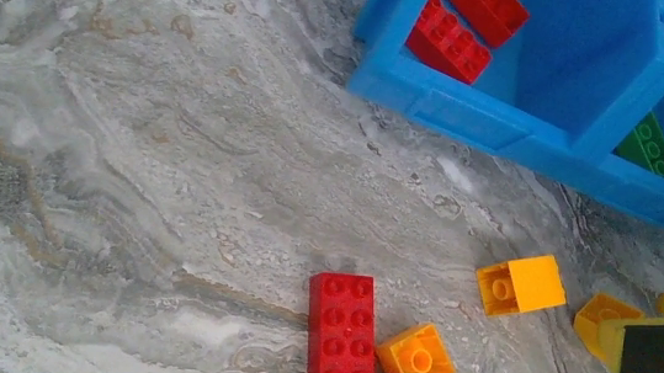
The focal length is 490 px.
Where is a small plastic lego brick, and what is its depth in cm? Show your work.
Location: (340, 332)
Opposite edges: (308, 334), (375, 334)
Size in the image = 375 - 308 = 67 px
Real size ~ 3.6 cm
Depth = focal length * real size / size in the image = 490 * 3.6 / 67 = 26.3 cm
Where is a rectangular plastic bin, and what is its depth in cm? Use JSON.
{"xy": [476, 113], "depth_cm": 28.8}
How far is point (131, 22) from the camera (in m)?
0.28
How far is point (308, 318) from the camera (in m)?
0.27
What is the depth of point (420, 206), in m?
0.32
